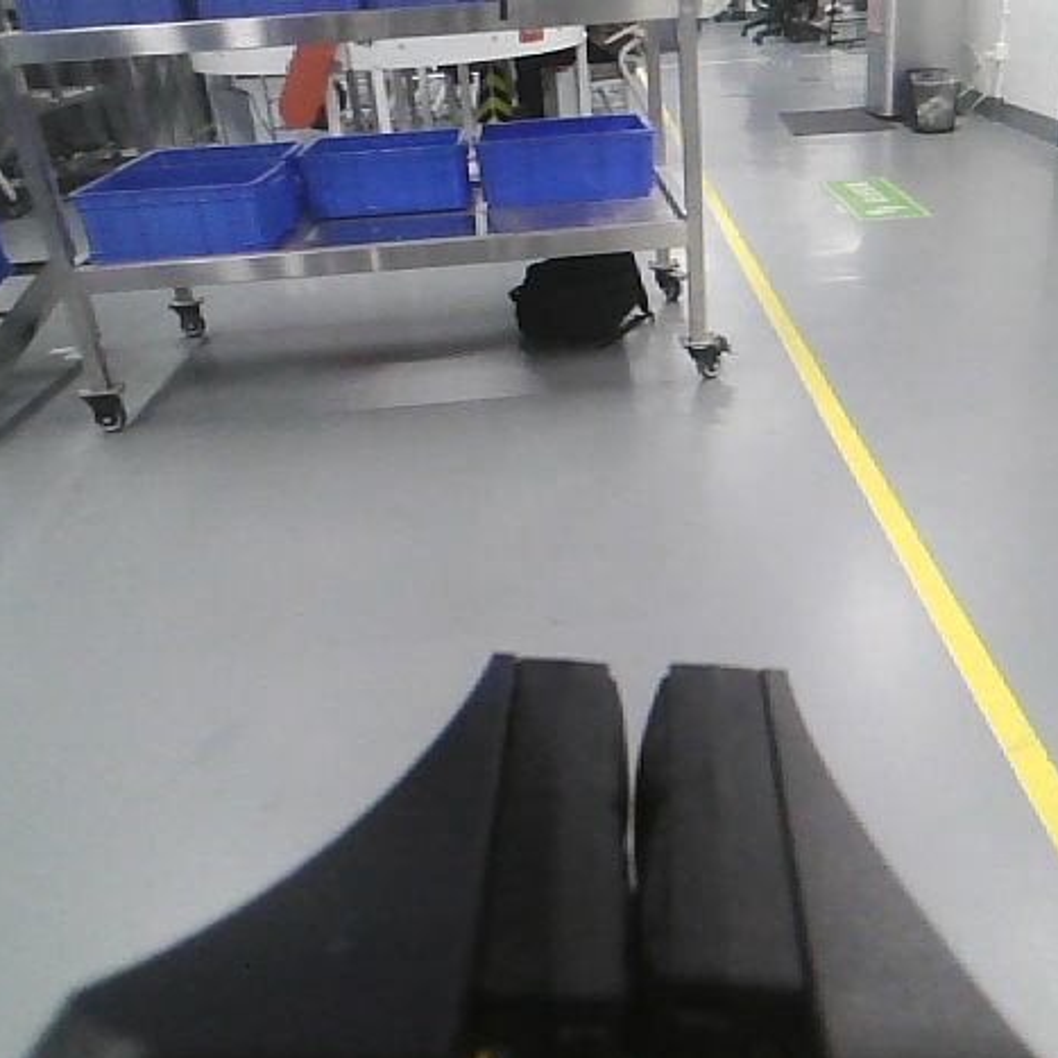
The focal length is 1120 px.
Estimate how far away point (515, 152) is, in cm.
281.7
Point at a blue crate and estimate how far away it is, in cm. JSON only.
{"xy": [551, 159], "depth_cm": 282.8}
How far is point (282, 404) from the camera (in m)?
2.710
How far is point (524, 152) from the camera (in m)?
2.818
